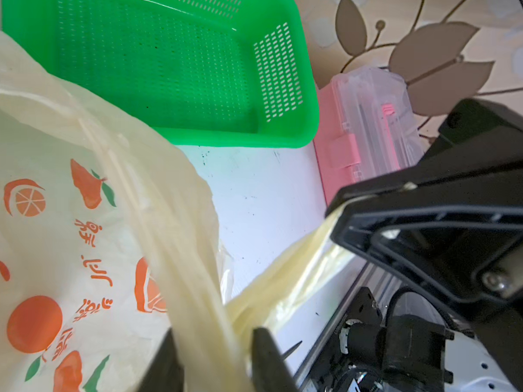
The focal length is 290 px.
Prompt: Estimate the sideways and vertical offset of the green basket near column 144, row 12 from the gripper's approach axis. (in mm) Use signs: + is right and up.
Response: [-106, 101]

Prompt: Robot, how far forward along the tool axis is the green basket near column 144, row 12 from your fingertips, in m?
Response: 0.404

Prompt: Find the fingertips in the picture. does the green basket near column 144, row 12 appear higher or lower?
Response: higher

